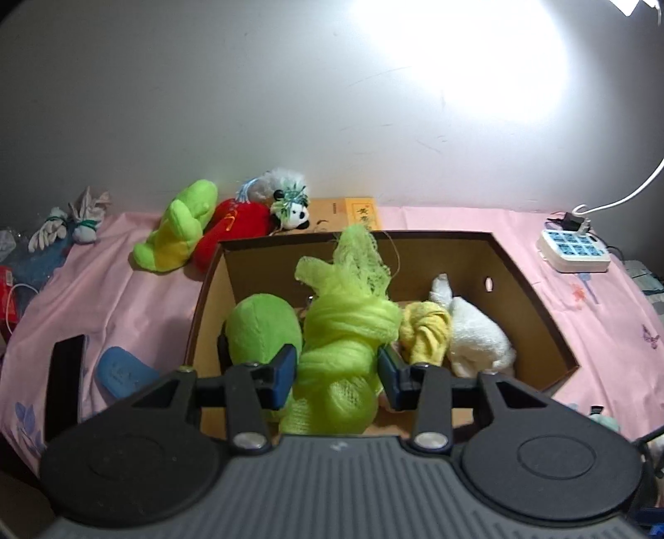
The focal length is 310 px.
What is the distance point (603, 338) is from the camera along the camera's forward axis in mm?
336

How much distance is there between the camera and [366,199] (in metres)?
0.57

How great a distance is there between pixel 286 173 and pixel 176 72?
0.894 feet

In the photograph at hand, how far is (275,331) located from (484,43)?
0.56 m

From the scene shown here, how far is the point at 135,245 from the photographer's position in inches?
16.62

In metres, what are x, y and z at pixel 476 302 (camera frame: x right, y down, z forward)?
(0.177, 0.036, 0.381)

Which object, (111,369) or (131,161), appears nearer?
(111,369)

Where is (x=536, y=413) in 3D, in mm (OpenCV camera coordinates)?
(49, 35, 61)

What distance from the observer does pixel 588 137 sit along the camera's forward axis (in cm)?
48.3

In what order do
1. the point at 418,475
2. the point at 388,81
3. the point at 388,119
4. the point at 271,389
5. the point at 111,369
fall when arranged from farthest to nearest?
the point at 388,119
the point at 388,81
the point at 111,369
the point at 271,389
the point at 418,475

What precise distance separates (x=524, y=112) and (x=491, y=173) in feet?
0.49

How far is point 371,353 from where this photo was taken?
0.14m

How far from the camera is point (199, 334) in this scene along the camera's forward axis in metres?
0.23

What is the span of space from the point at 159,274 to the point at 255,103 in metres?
0.32

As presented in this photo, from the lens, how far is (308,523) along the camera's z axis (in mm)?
38

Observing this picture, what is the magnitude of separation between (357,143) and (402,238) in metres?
0.26

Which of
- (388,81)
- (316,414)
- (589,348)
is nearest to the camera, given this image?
(316,414)

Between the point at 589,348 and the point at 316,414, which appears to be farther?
the point at 589,348

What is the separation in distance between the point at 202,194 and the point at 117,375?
0.31 meters

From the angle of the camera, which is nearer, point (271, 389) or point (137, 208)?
point (271, 389)

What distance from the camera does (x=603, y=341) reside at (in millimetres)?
331

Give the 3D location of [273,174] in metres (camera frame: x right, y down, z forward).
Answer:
(-0.111, -0.162, 0.471)

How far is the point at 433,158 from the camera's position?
0.53m
